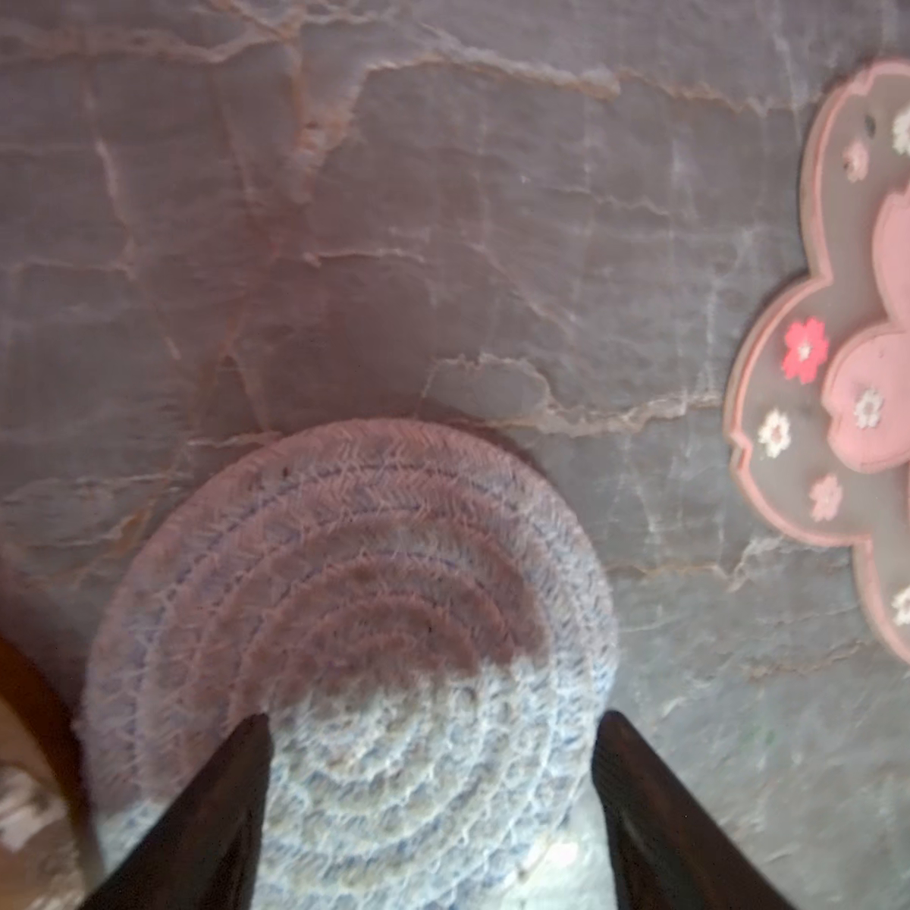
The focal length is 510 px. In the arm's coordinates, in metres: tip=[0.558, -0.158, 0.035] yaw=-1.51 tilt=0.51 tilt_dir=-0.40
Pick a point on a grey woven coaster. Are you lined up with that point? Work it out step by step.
Grey woven coaster: at (368, 589)
Going straight down, the gripper lands at: (418, 710)
Gap right in the image ~ -0.010 m
Gap up in the image ~ 0.024 m
Image right, in the arm's axes = (cos(yaw), sin(yaw)) = (cos(-1.51), sin(-1.51)) = (0.061, -0.998)
Image up, in the arm's axes = (-sin(yaw), cos(yaw)) = (0.998, 0.061)
Move = gap right * image right + gap up * image up = -0.010 * (0.061, -0.998) + 0.024 * (0.998, 0.061) = (0.023, 0.011) m
Target = tip + move = (0.558, -0.158) + (0.023, 0.011) = (0.581, -0.147) m
Length of the move = sqrt(0.023**2 + 0.011**2) = 0.025 m
Lined up (within 0.02 m)? 0.025 >= 0.02, so no
